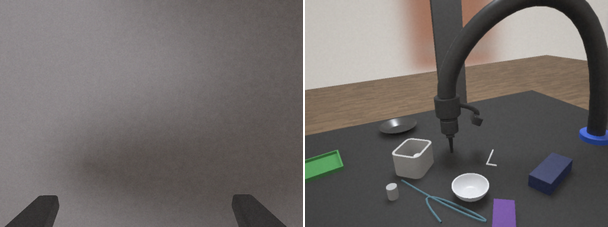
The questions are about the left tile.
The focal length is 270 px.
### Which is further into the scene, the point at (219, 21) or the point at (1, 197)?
the point at (1, 197)

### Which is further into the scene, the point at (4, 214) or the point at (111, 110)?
the point at (4, 214)

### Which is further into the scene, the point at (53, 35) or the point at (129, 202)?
the point at (129, 202)

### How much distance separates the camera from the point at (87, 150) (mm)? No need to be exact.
approx. 115 mm

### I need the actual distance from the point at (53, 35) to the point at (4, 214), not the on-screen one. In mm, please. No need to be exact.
approx. 90 mm

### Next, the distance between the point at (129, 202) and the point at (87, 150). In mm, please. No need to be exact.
approx. 34 mm

